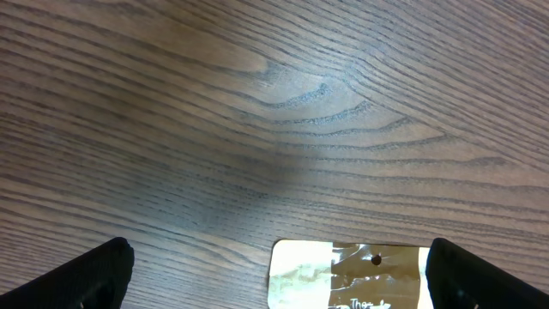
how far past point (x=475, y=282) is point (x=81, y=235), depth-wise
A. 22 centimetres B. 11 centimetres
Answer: B.
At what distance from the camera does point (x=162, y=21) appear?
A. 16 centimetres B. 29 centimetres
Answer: A.
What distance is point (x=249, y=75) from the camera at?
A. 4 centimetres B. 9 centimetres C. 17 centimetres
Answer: C.
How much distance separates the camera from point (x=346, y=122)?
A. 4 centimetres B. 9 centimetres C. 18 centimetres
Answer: C.
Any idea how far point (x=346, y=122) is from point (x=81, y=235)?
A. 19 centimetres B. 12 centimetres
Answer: A.
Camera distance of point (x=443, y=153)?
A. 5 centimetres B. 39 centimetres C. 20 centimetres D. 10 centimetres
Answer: C.
